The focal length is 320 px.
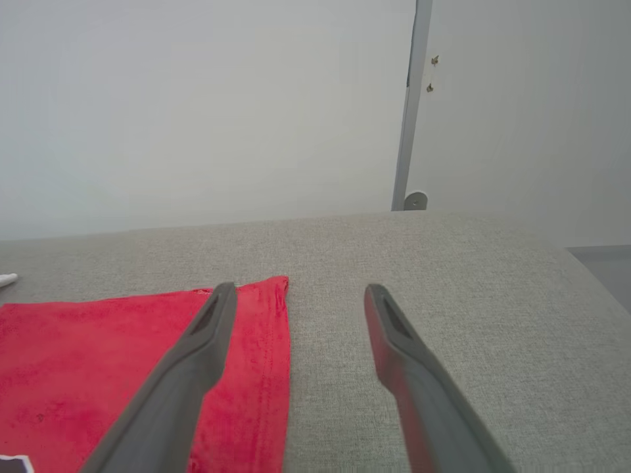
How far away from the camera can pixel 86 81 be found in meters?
0.420

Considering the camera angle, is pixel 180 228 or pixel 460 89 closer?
pixel 180 228

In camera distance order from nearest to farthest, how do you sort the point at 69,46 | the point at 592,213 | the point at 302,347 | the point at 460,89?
the point at 302,347 → the point at 69,46 → the point at 460,89 → the point at 592,213

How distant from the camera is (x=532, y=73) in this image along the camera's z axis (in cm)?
50.2

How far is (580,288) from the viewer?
29.0 cm

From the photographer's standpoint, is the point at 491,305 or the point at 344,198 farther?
the point at 344,198

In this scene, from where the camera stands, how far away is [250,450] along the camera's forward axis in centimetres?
18.1

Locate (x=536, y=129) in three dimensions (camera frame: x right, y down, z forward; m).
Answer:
(0.371, -0.181, 0.556)

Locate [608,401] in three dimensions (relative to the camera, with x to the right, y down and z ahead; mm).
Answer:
(188, 105, 208)

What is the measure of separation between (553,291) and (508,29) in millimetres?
389

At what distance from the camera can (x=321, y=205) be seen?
0.567m

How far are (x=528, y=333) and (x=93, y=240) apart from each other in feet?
1.454

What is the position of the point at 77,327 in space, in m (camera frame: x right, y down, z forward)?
(-0.195, 0.075, 0.250)

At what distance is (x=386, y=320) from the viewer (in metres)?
0.089

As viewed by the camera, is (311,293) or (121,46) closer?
(311,293)

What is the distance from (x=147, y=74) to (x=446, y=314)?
1.528 feet

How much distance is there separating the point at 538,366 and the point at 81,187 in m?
0.633

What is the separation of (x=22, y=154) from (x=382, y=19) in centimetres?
56.9

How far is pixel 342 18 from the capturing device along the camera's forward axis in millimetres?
408

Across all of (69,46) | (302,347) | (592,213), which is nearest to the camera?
(302,347)

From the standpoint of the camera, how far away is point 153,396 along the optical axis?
6.7cm

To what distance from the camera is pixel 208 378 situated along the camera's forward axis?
81 mm

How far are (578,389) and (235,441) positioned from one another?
221 millimetres
